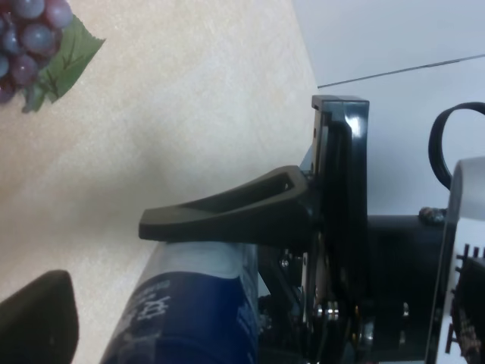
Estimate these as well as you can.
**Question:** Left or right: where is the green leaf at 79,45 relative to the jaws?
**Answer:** left

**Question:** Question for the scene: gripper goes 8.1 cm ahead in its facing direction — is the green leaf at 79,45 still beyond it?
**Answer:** yep

